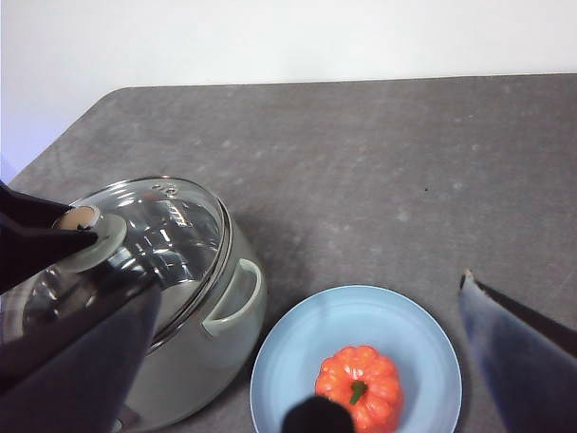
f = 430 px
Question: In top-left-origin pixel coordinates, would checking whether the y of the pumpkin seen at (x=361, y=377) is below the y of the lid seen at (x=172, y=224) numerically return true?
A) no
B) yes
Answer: A

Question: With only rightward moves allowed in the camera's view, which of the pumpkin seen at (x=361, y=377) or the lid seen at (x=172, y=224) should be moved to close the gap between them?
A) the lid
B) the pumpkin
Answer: A

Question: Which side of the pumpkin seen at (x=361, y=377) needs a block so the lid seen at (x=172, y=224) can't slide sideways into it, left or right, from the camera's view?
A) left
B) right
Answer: A

